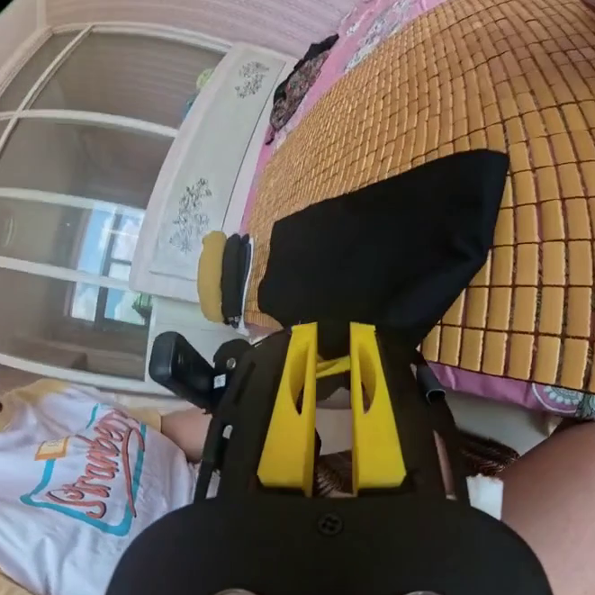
the depth at pixel (247,124)? (Unit: mm)
1574 millimetres

Quick one: depth of pixel (269,193)? (Unit: mm)
1172 millimetres

does pixel (392,425) sit further than 100 millimetres away from the lens
no

Give me the depth of pixel (418,285). (Unit: mm)
269 millimetres

How far is pixel (518,171) from where the picture was taken? (Unit: mm)
194 millimetres

Pixel (178,201) closer than 600 millimetres to the lens?
no

Using depth, how far is pixel (178,201) from pixel (418,285)? (Unit: mm)
1596 millimetres

